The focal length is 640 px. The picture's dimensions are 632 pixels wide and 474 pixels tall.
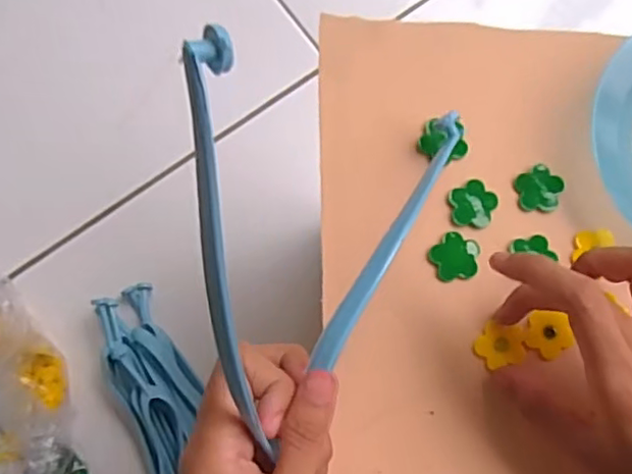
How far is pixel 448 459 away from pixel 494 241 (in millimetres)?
105

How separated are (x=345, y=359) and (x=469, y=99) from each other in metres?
0.139

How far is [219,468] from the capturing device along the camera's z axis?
224mm

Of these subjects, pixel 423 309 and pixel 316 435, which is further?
pixel 423 309

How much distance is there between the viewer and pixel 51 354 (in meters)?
0.538

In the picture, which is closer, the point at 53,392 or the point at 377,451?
the point at 377,451

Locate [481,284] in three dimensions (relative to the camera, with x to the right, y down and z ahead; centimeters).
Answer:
(8.0, 2.3, 29.5)

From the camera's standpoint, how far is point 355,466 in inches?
11.03

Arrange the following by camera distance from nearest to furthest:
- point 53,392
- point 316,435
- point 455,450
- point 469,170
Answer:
point 316,435 → point 455,450 → point 469,170 → point 53,392

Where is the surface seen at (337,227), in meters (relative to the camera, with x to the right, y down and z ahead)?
(0.012, -0.004, 0.311)

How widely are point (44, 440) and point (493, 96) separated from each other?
0.389 m

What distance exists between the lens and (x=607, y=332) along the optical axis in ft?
0.714

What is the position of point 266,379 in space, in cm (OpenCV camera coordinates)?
(-1.7, 5.4, 24.1)

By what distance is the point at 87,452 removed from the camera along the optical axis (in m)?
0.532

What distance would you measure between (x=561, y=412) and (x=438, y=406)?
5.8 cm

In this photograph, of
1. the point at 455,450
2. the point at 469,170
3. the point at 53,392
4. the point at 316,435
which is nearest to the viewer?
the point at 316,435

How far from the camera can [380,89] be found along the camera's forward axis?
314 millimetres

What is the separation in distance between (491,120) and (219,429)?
190mm

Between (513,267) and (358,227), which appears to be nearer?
(513,267)

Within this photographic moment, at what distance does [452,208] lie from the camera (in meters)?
0.305

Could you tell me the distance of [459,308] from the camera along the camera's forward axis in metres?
0.295

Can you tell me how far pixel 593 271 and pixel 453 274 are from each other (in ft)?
0.221

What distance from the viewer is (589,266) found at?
0.256 meters
